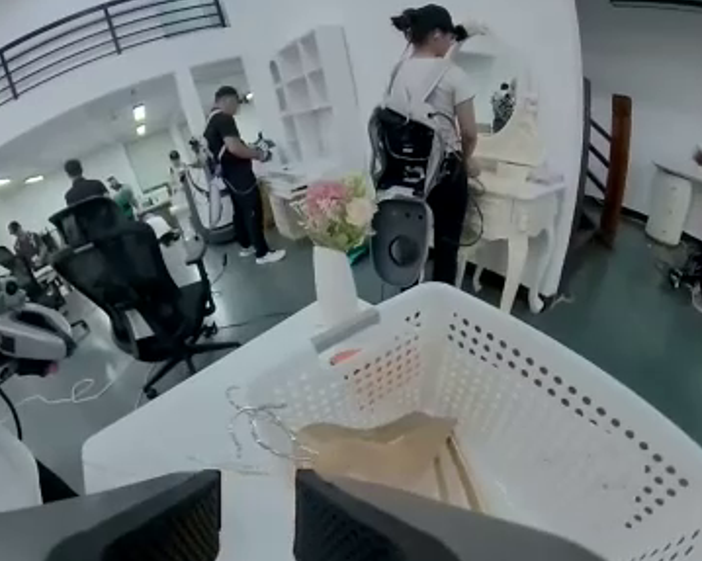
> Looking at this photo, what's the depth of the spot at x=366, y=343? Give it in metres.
About 0.323m
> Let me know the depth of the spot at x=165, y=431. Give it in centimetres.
About 41.6cm
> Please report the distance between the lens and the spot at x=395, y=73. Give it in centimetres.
About 116.4cm
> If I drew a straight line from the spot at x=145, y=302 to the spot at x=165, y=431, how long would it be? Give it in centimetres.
About 92.4cm
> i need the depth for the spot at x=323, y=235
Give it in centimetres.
About 48.3cm
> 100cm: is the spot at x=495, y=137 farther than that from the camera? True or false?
True
